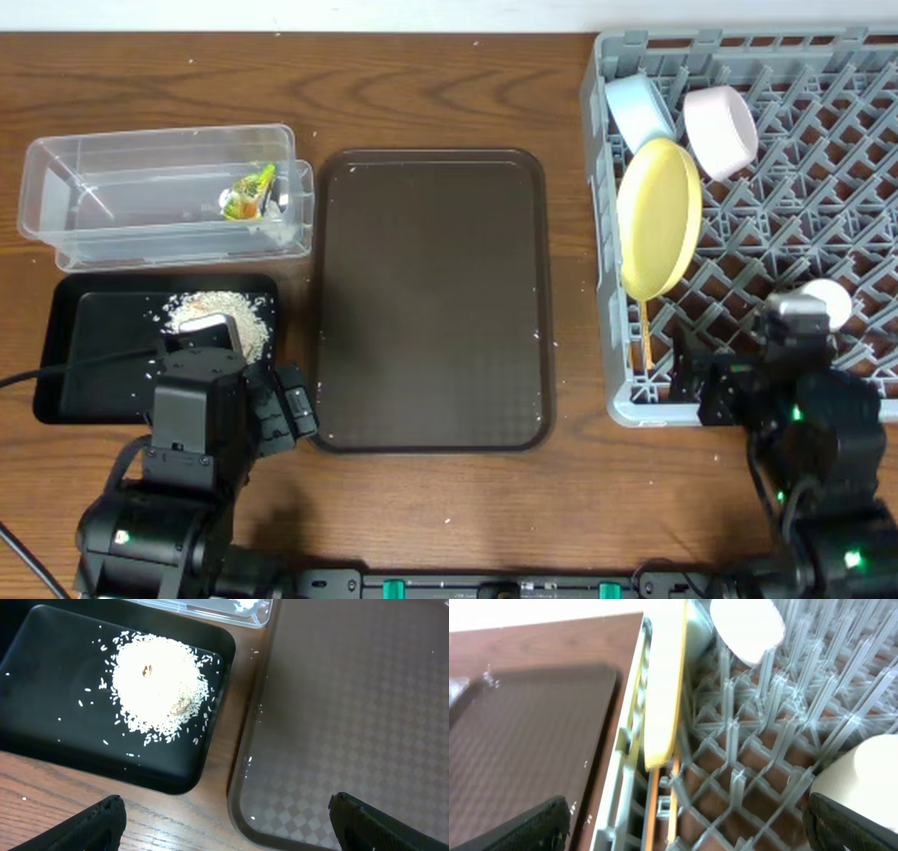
the cup at (875, 780) horizontal side vs hand: right
the chopsticks at (651, 809) lateral displacement (m; positive means right): -0.035
distance camera to the cup at (875, 780) (m): 0.170
